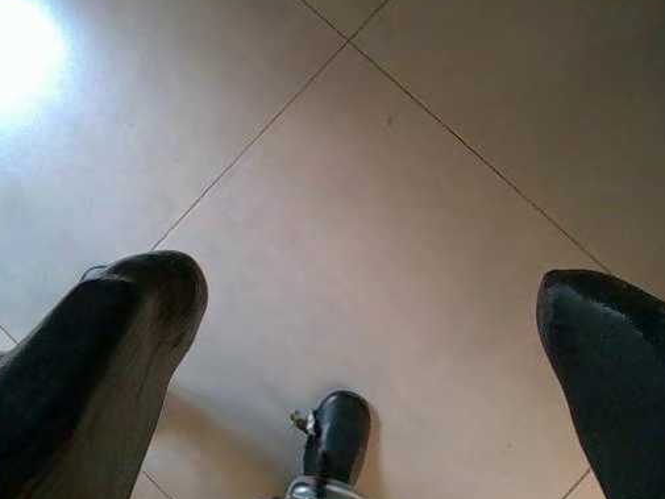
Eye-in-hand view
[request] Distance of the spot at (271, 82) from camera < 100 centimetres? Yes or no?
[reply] Yes
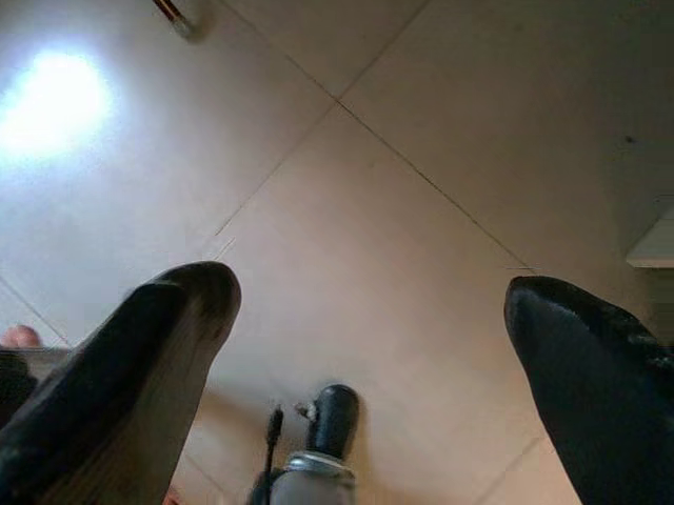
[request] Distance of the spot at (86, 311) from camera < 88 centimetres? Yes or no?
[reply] Yes
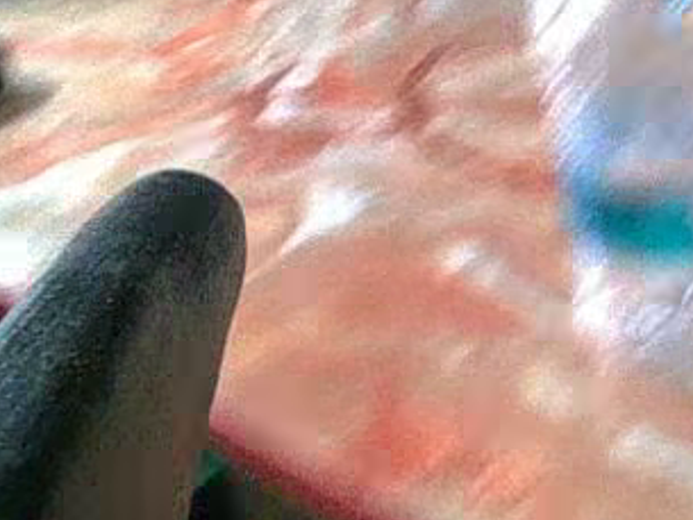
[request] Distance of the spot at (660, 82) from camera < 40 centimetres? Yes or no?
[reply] Yes
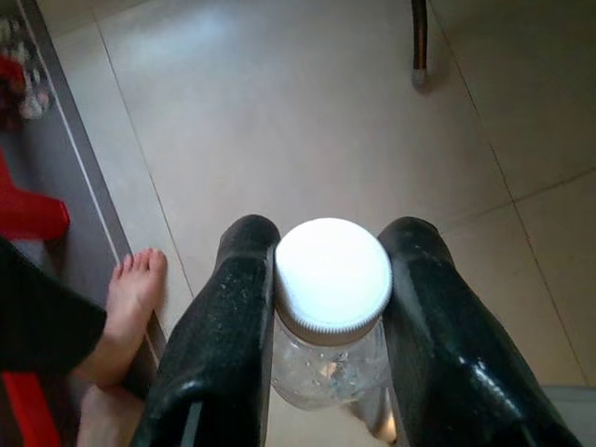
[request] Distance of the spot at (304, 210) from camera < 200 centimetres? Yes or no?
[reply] Yes
